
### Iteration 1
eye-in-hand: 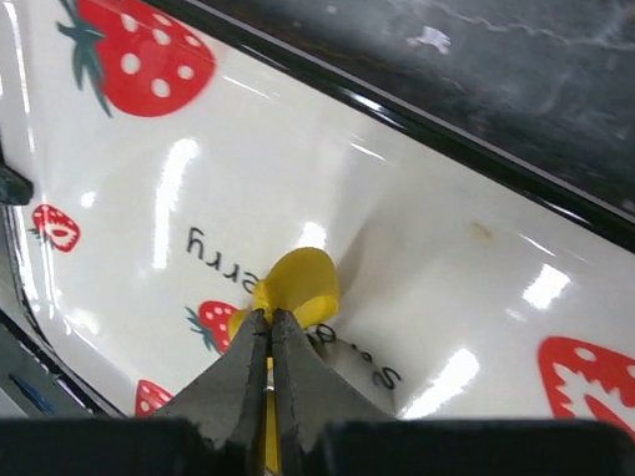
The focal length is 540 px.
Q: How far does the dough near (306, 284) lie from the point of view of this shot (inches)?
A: 6.1 inches
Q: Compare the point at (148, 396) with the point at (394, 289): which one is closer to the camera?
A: the point at (394, 289)
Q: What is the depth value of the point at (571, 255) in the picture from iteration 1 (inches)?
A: 6.0 inches

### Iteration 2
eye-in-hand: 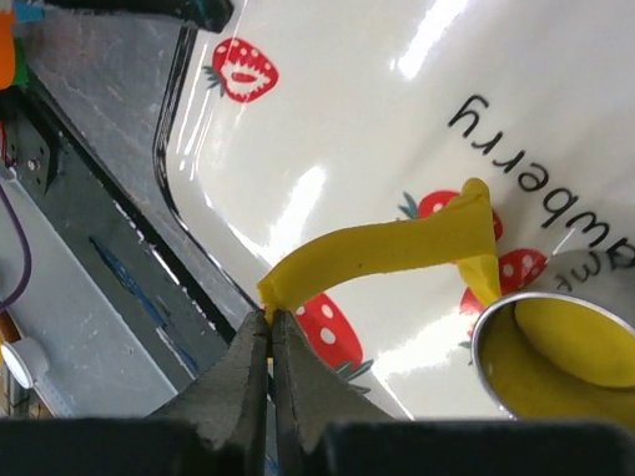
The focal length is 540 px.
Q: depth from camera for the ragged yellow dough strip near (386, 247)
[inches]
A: 6.5 inches
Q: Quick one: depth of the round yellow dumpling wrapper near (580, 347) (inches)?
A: 8.2 inches
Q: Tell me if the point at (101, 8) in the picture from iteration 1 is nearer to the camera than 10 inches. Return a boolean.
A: true
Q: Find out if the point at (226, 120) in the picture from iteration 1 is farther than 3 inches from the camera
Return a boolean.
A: true
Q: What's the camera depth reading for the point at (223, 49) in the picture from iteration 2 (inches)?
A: 10.2 inches
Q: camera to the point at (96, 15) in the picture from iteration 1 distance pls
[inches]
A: 8.0 inches
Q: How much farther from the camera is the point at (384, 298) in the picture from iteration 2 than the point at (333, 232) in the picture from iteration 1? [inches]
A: 2.7 inches
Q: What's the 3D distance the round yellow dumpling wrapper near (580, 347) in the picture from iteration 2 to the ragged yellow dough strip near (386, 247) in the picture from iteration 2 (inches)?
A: 3.8 inches
